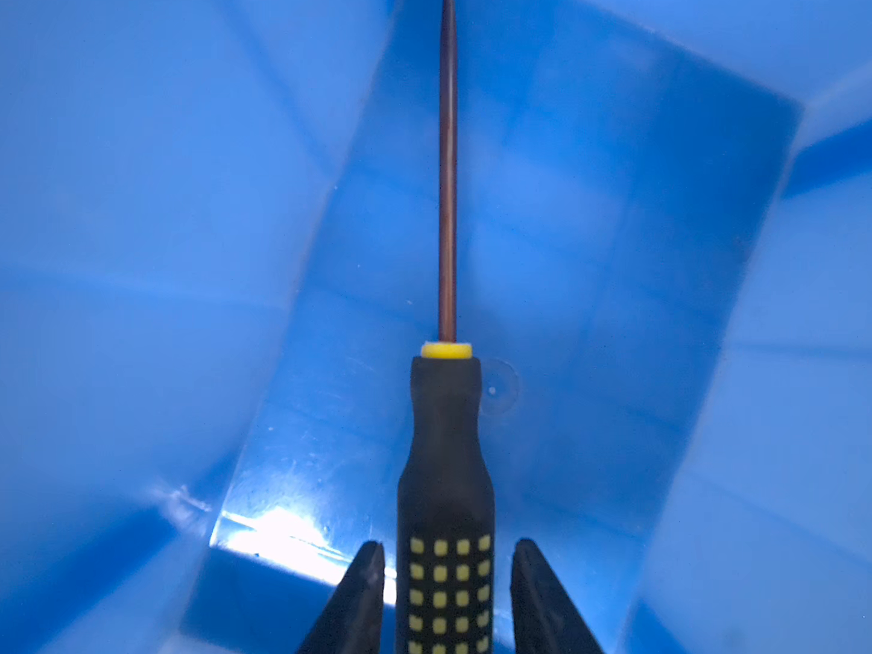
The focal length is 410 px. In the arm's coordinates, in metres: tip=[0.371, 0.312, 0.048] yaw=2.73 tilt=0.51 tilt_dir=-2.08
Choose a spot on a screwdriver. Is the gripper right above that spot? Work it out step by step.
Screwdriver: pixel (439, 625)
Going straight down, the gripper lands at: (452, 547)
Offset right in the image ≈ -0.003 m
Offset up in the image ≈ -0.003 m
Image right, in the arm's axes = (cos(yaw), sin(yaw)) = (cos(2.73), sin(2.73)) = (-0.916, 0.400)
Image up, in the arm's axes = (-sin(yaw), cos(yaw)) = (-0.400, -0.916)
Move = offset right × image right + offset up × image up = -0.003 × (-0.916, 0.400) + (-0.003) × (-0.400, -0.916) = (0.004, 0.002) m
New position = tip + move = (0.371, 0.312) + (0.004, 0.002) = (0.375, 0.314) m
Distance to move = √(0.004² + 0.002²) = 0.004 m
Lined up (within 0.02 m)? 0.004 < 0.02, so yes
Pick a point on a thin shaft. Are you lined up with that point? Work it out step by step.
Thin shaft: pixel (447, 67)
Going straight down, the gripper lands at: (452, 547)
Offset right in the image ≈ -0.002 m
Offset up in the image ≈ 0.113 m
Image right, in the arm's axes = (cos(yaw), sin(yaw)) = (cos(2.73), sin(2.73)) = (-0.916, 0.400)
Image up, in the arm's axes = (-sin(yaw), cos(yaw)) = (-0.400, -0.916)
Move = offset right × image right + offset up × image up = -0.002 × (-0.916, 0.400) + 0.113 × (-0.400, -0.916) = (-0.043, -0.104) m
New position = tip + move = (0.371, 0.312) + (-0.043, -0.104) = (0.328, 0.208) m
Distance to move = √((-0.043)² + (-0.104)²) = 0.113 m
Lined up (within 0.02 m)? 0.113 ≥ 0.02, so no
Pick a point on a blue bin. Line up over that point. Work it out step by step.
Blue bin: pixel (749, 140)
Going straight down, the gripper lands at: (452, 547)
Offset right in the image ≈ 0.089 m
Offset up in the image ≈ 0.101 m
Image right, in the arm's axes = (cos(yaw), sin(yaw)) = (cos(2.73), sin(2.73)) = (-0.916, 0.400)
Image up, in the arm's axes = (-sin(yaw), cos(yaw)) = (-0.400, -0.916)
Move = offset right × image right + offset up × image up = 0.089 × (-0.916, 0.400) + 0.101 × (-0.400, -0.916) = (-0.122, -0.057) m
New position = tip + move = (0.371, 0.312) + (-0.122, -0.057) = (0.249, 0.255) m
Distance to move = √((-0.122)² + (-0.057)²) = 0.135 m
Lined up to begin with (within 0.02 m)? 0.135 ≥ 0.02, so no
